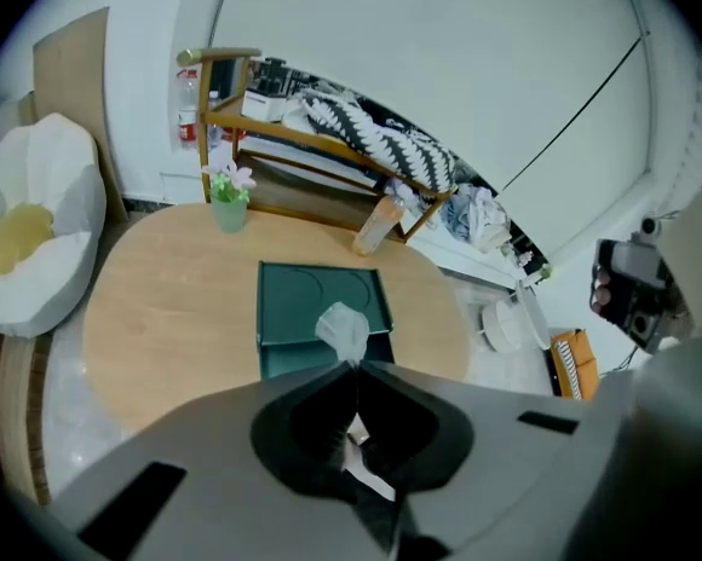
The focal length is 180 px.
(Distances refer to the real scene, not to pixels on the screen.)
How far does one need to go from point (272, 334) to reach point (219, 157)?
820mm

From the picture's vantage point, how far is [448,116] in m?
0.616

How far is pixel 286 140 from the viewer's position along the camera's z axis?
0.780 m

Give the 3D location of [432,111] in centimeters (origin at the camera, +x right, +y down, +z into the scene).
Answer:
(36.9, -77.4, 60.6)

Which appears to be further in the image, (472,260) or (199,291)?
(472,260)

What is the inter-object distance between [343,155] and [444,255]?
3.843 ft

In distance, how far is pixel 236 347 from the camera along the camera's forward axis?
291mm

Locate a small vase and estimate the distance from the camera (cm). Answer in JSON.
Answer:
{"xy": [230, 207], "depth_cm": 32.2}

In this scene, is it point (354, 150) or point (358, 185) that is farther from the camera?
point (358, 185)

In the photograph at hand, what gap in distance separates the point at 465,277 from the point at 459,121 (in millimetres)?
1432

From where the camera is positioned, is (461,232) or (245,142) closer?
(245,142)

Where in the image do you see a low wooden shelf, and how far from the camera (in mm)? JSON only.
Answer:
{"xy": [334, 151], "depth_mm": 350}

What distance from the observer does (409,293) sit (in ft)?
1.775

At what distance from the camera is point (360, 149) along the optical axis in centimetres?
33.7

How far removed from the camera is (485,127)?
630mm

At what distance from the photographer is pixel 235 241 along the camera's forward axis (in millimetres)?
387

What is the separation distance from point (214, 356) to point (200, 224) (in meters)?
0.311

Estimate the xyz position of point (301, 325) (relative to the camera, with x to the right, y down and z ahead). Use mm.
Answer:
(-82, 76, 296)

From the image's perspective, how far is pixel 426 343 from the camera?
468 mm
